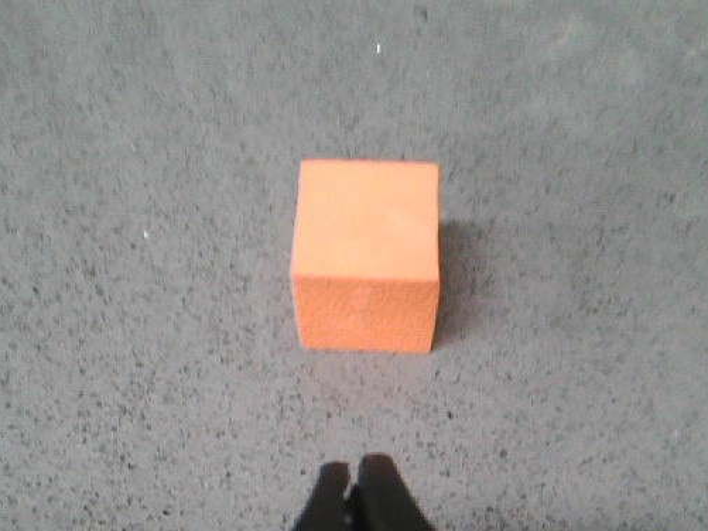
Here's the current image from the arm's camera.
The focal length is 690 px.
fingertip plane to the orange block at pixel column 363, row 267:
6.4 in.
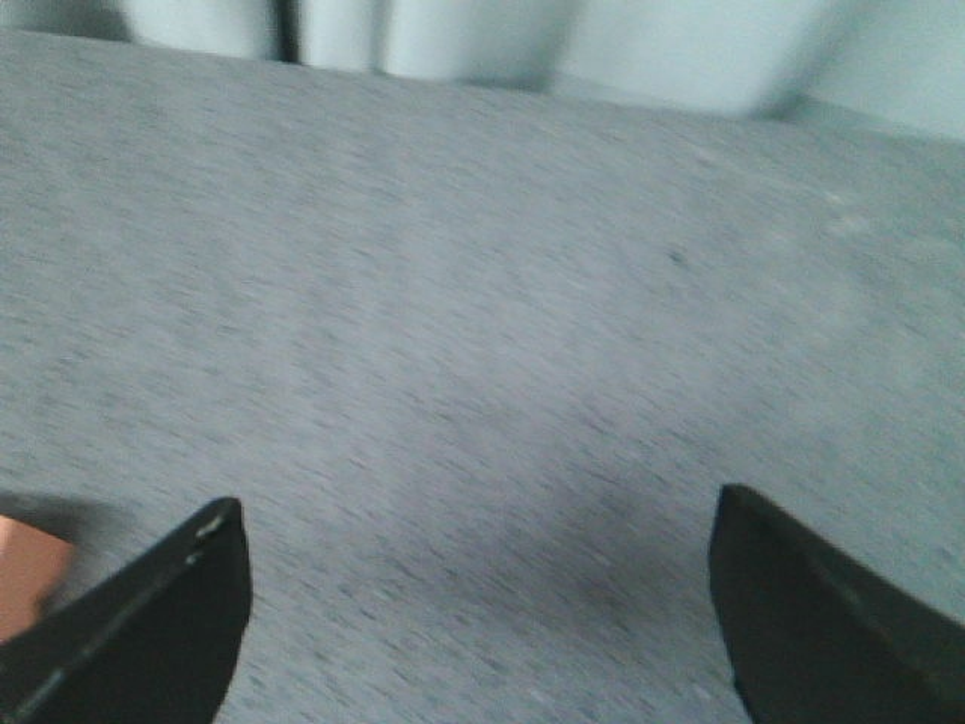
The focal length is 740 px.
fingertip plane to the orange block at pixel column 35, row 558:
5.8 in.
